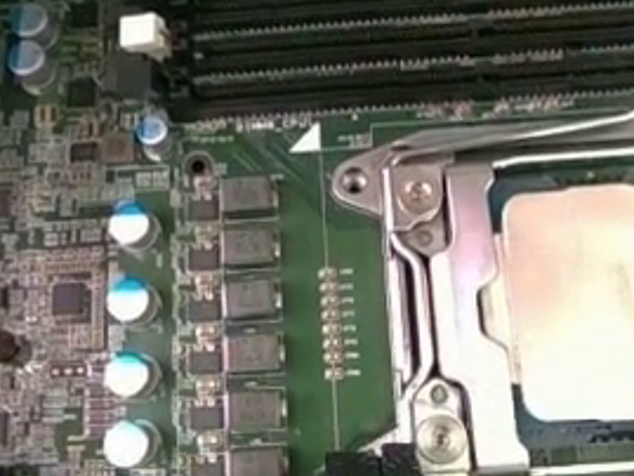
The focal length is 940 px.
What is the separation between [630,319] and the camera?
6.89 inches

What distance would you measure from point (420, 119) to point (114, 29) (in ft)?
0.229

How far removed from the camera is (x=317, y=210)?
7.51 inches

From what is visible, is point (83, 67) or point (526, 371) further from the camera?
point (83, 67)

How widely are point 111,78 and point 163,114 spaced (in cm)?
1.6

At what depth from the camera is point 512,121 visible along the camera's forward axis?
0.192m

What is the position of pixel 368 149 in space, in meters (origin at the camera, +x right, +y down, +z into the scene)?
(0.011, -0.018, 0.193)

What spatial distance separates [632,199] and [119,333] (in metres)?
0.103

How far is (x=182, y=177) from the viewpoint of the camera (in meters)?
0.194

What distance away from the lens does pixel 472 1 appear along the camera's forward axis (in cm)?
19.5

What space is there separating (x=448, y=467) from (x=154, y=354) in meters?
0.060

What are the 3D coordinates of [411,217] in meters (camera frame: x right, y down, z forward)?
(0.018, -0.004, 0.185)

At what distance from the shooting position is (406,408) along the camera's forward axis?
7.00 inches

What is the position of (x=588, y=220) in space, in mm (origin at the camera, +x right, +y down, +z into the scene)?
(52, -4, 180)

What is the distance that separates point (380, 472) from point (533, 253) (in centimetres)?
5.5

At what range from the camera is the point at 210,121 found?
7.72 inches

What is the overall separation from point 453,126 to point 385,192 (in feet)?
0.069

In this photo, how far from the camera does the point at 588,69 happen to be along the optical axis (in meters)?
0.191

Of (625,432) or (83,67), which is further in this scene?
(83,67)

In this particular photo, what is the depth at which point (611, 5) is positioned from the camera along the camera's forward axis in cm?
19.6
